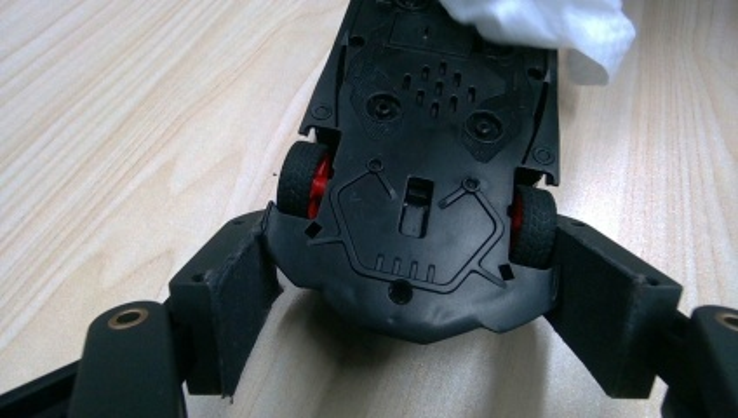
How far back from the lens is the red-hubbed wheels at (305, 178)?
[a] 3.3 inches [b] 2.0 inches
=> a
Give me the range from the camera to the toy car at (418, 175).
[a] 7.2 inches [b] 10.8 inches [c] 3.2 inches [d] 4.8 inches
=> c
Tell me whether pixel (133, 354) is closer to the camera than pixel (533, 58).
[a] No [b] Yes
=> b
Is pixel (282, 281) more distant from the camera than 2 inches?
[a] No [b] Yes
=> b
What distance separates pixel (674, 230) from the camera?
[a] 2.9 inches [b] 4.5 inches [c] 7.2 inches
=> b
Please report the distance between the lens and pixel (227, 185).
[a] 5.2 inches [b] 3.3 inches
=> a
